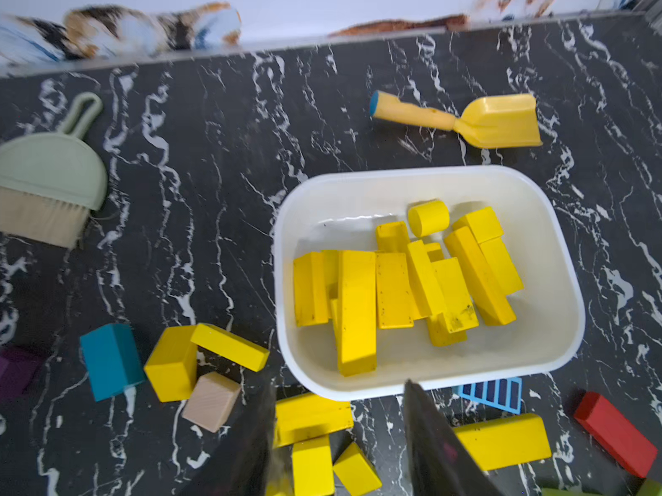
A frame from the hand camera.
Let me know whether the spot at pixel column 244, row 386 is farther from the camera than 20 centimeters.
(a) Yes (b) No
a
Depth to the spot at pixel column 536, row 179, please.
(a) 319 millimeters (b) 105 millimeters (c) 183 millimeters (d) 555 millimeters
a
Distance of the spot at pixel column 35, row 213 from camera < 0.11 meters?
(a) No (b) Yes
a
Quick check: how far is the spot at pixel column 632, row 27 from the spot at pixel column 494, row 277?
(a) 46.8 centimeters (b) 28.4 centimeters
a
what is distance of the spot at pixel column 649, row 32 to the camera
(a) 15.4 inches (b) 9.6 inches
a
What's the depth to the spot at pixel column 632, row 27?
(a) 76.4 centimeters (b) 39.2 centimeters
b
